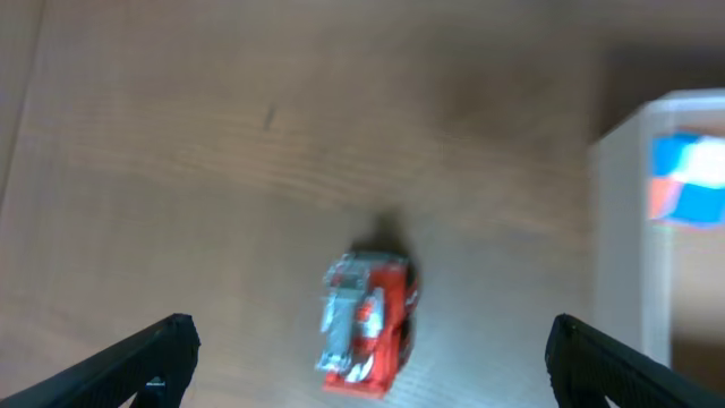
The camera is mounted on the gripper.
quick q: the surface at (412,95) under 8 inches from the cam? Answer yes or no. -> No
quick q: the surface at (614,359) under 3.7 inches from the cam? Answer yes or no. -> Yes
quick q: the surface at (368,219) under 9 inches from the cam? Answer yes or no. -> No
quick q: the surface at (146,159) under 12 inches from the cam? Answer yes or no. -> No
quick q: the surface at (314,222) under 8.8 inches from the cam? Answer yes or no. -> No
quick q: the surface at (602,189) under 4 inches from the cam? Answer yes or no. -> No
